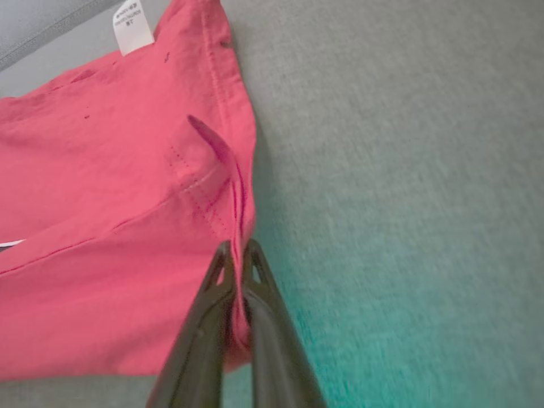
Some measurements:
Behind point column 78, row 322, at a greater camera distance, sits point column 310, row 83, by 3.8 centimeters.
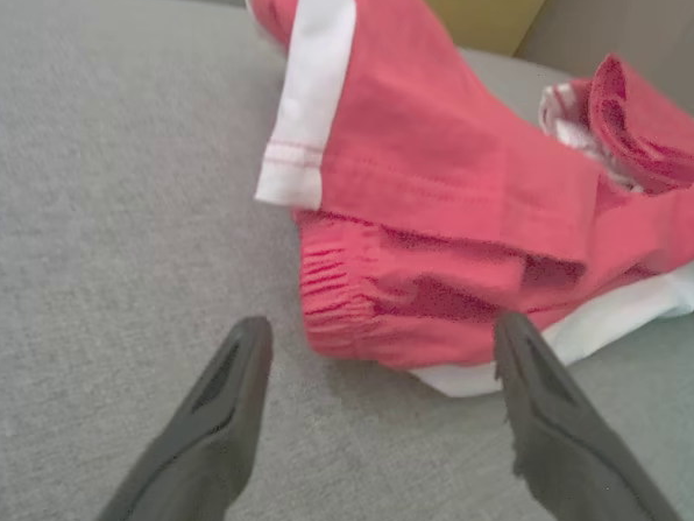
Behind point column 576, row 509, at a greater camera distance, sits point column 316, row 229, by 9.9 centimeters.
